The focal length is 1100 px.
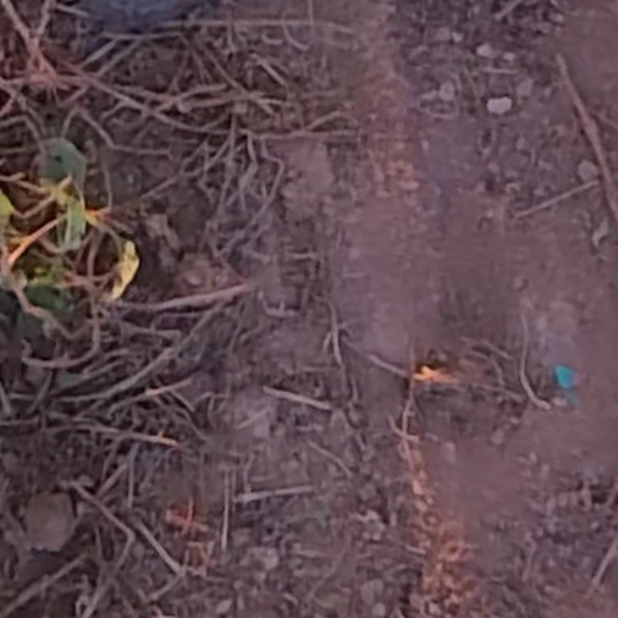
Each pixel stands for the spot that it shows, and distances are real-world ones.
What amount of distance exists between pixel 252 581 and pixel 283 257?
0.185m

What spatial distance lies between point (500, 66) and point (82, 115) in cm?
25.0

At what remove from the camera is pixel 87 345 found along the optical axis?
61.6cm

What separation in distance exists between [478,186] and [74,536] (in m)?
0.303

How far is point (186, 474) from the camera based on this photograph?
1.988 ft

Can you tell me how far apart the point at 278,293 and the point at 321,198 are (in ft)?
0.203

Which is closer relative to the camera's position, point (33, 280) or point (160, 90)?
point (33, 280)

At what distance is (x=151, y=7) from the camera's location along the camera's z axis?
0.639 metres

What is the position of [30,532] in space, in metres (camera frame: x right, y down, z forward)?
(-0.150, 0.120, 0.588)

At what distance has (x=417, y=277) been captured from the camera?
2.098 feet

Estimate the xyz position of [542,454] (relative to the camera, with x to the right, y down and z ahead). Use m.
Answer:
(0.129, 0.081, 0.620)

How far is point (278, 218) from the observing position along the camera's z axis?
648mm

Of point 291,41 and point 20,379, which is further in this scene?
point 291,41

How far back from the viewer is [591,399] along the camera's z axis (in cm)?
62.7

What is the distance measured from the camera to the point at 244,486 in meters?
0.609

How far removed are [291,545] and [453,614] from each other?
93 mm

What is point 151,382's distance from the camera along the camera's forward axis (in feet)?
2.025

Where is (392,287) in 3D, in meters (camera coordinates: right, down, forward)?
(0.048, -0.012, 0.639)

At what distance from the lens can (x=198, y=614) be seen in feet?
1.915

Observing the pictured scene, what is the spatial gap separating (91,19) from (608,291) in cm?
34.7
